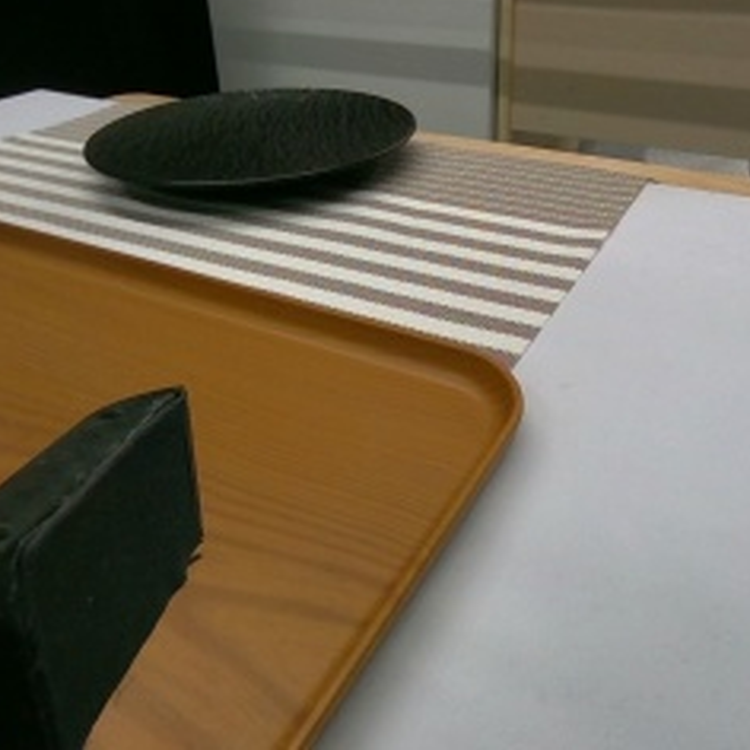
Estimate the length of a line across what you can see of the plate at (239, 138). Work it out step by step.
True span ≈ 20.3 cm
Edge pixels: (84, 154), (413, 124)
Span in the image = √((413 − 84)² + (154 − 124)²) = 330 px
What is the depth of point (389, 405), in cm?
23.8
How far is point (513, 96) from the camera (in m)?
1.484
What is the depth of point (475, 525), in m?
0.197
